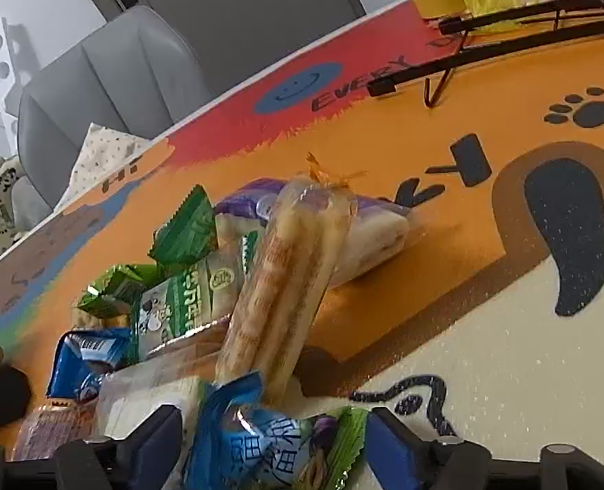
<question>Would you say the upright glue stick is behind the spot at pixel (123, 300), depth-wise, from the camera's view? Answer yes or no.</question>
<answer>I don't see the upright glue stick anywhere in the frame.</answer>
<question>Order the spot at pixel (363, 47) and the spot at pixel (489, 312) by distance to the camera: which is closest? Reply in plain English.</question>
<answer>Measured from the camera, the closer of the spot at pixel (363, 47) and the spot at pixel (489, 312) is the spot at pixel (489, 312).</answer>
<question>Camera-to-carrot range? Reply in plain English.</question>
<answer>I can't answer that: there isn't a carrot in the photo.</answer>
